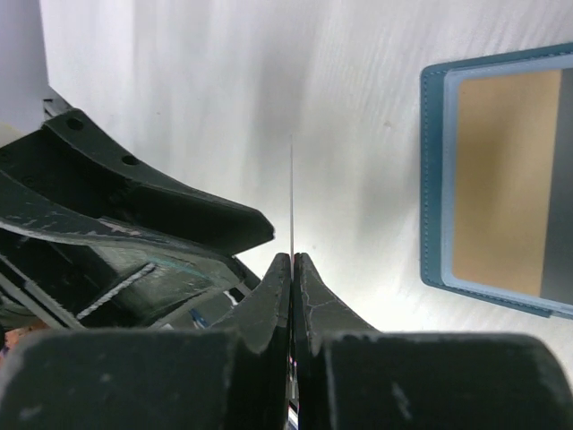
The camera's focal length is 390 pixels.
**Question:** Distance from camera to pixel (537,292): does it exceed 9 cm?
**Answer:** Yes

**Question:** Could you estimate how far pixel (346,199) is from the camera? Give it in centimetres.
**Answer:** 22.5 cm

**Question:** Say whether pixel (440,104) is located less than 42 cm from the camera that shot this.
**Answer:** Yes

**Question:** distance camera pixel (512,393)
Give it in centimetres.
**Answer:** 3.0 cm

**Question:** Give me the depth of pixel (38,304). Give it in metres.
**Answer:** 0.171 m

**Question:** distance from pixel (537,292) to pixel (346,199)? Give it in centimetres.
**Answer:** 10.6 cm

